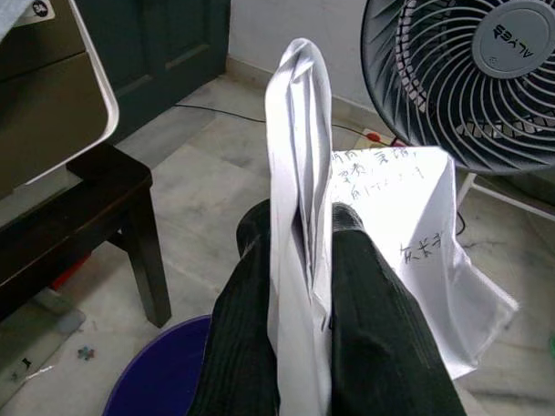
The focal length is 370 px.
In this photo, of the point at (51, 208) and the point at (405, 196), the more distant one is the point at (51, 208).
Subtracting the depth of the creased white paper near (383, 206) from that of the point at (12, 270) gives 26.1cm.
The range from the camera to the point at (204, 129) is 127.3cm.
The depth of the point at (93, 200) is 46.5cm.
